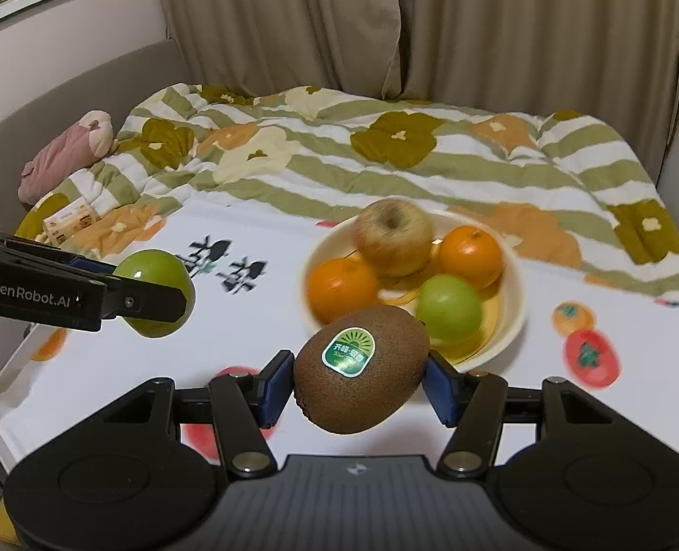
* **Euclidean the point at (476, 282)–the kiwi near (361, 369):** 21 centimeters
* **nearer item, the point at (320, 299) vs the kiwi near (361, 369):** the kiwi near (361, 369)
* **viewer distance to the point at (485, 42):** 98 centimeters
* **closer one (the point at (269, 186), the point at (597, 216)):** the point at (597, 216)
